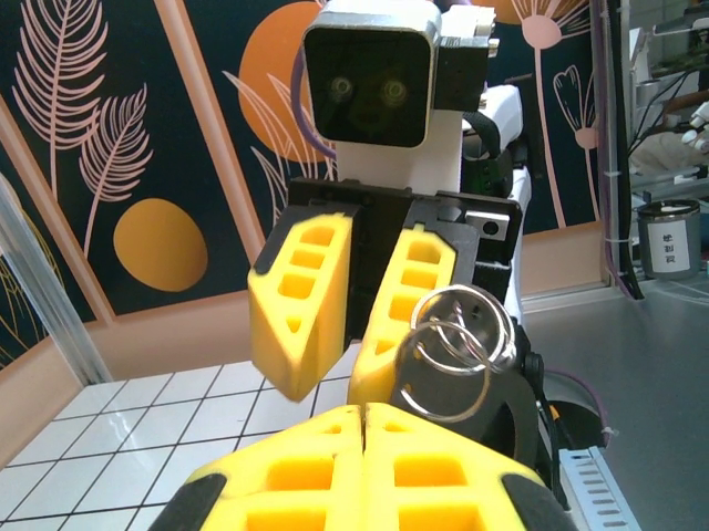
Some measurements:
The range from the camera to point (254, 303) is 13.2 cm.
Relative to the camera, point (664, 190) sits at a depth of 98.6 cm.
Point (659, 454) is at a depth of 42.9 cm.
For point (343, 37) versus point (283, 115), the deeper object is point (283, 115).
